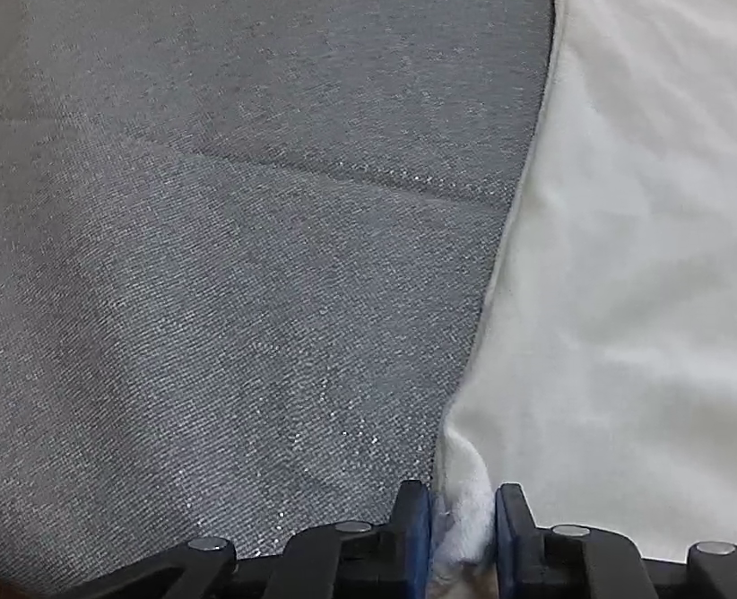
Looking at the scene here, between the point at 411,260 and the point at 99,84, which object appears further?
the point at 99,84

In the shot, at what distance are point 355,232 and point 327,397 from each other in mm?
52

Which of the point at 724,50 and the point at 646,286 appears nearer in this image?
the point at 646,286

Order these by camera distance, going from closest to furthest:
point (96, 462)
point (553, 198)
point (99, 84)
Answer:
point (96, 462), point (553, 198), point (99, 84)

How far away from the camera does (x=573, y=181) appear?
0.20 metres

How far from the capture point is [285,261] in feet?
0.65

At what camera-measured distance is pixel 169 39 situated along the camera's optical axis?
237 millimetres

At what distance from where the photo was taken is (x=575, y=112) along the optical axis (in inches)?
8.42

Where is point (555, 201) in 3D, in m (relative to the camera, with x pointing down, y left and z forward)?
(-0.031, -0.057, 0.198)

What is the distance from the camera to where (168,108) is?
0.732 ft

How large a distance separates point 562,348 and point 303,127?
11.1 cm

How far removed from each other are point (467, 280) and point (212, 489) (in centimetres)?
9.4

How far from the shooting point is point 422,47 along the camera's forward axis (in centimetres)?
23.4

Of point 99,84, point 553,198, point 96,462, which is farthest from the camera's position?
point 99,84

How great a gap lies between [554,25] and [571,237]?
0.10 meters

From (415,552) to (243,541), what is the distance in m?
0.07

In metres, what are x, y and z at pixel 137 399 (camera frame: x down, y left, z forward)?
(0.027, 0.066, 0.181)

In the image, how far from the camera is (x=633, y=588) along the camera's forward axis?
0.08 meters

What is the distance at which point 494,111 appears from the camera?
0.729 ft

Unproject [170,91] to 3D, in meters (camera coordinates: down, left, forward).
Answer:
(-0.074, 0.073, 0.226)

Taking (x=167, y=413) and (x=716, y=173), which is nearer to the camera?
(x=167, y=413)

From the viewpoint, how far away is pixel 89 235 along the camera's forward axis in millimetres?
203

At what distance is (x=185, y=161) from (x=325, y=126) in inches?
1.90
